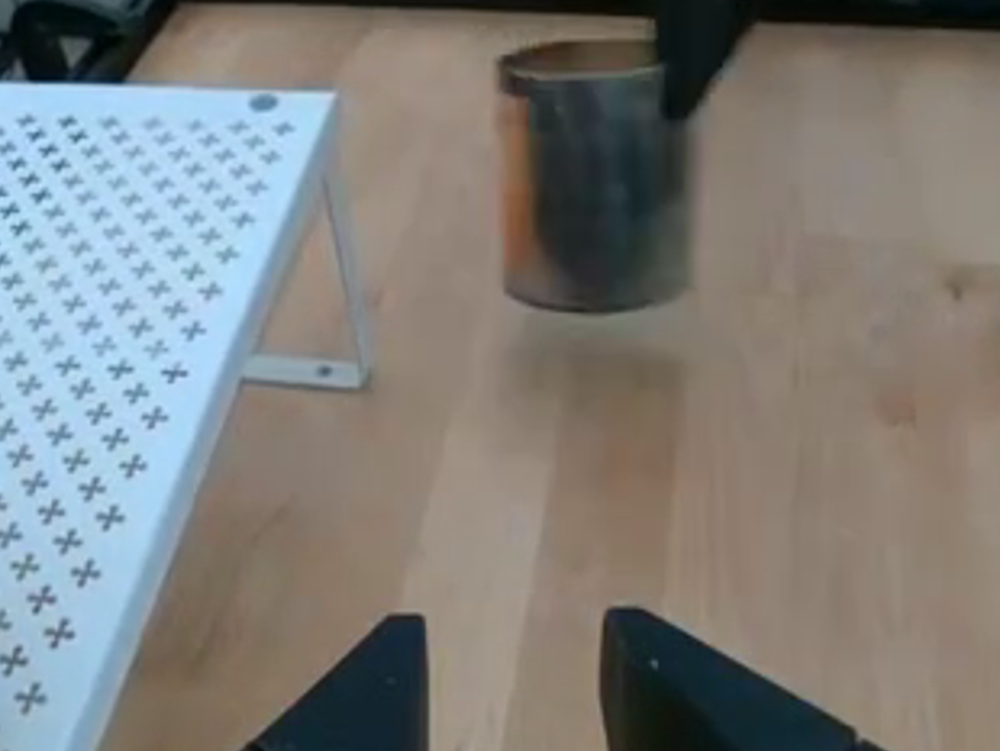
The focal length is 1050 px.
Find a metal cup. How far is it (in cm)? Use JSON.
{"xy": [598, 211], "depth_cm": 39.4}
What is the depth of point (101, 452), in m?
0.266
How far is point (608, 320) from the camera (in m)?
0.475
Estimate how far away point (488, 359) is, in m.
0.466
